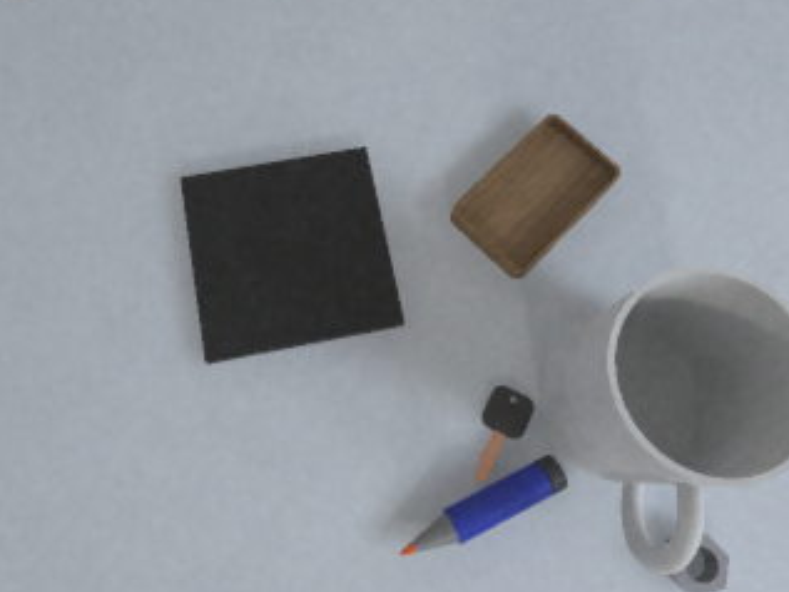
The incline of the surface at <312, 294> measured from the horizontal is 0 deg.
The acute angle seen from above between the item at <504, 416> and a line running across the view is 64 deg.
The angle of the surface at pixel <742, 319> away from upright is 0 deg.
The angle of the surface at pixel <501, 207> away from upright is 90 deg.
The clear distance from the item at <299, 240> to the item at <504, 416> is 6cm.
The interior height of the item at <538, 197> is 1cm.
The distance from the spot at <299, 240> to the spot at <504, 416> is 14cm.
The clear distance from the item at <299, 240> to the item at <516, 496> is 9cm.
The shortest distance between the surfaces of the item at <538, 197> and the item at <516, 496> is 10cm.
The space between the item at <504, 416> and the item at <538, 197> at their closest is 6cm.
